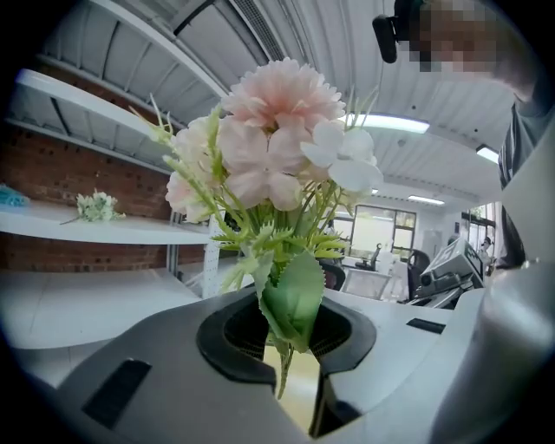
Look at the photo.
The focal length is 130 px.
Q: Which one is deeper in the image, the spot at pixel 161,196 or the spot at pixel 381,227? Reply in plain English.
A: Between the spot at pixel 381,227 and the spot at pixel 161,196, the one lying at greater depth is the spot at pixel 381,227.
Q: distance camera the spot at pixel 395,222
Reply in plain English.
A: Along the camera's viewing axis, the spot at pixel 395,222 is 4.06 m out.
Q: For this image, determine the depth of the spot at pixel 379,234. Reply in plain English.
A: The spot at pixel 379,234 is at a depth of 4.26 m.
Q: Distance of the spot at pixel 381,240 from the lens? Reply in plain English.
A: The z-distance from the camera to the spot at pixel 381,240 is 4.20 m.
